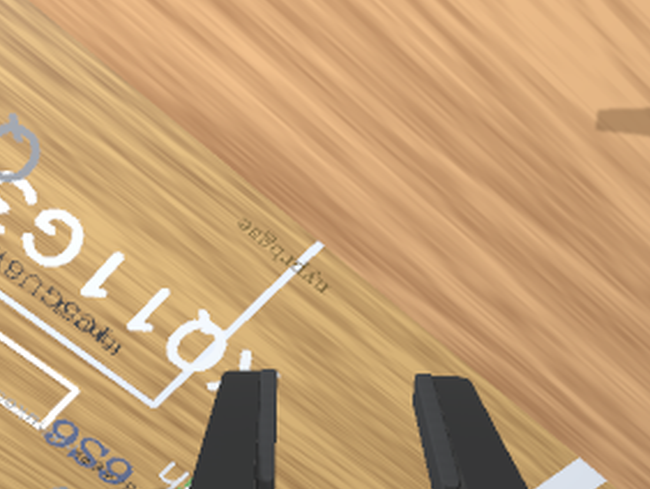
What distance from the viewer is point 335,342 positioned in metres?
0.312

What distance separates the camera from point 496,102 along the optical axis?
268 millimetres

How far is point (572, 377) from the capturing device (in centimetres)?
31.0

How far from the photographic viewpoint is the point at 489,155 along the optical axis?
0.906ft

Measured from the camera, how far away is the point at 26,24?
270 millimetres

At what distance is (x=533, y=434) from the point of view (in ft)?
1.060
